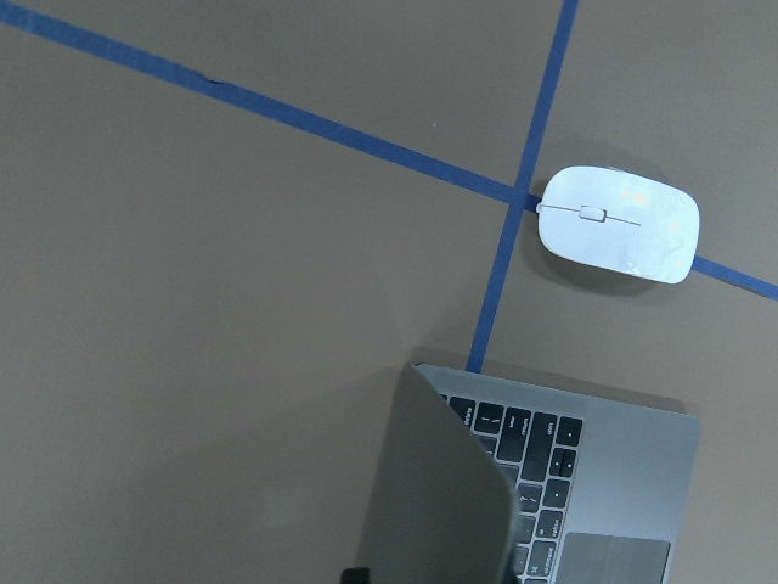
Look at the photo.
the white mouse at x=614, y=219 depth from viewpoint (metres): 0.332
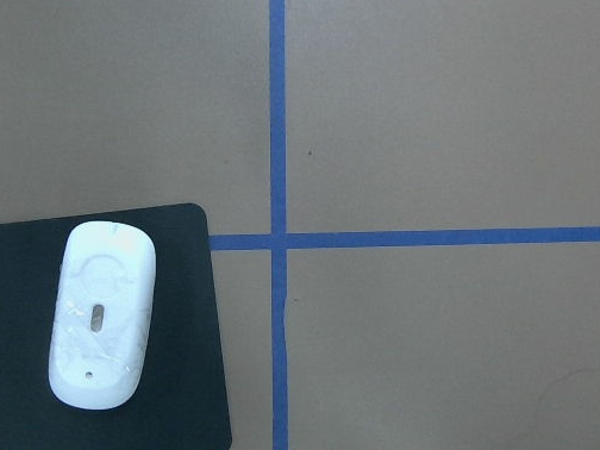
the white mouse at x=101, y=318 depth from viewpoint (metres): 0.316
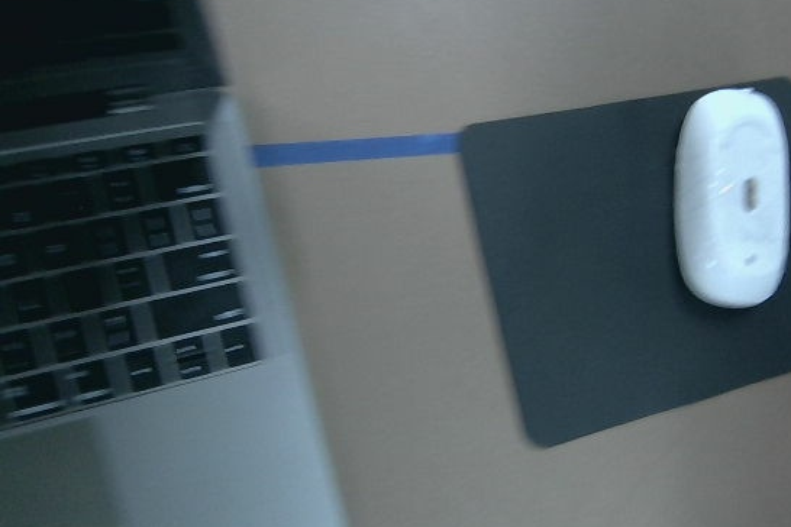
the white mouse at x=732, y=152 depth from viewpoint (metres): 0.333
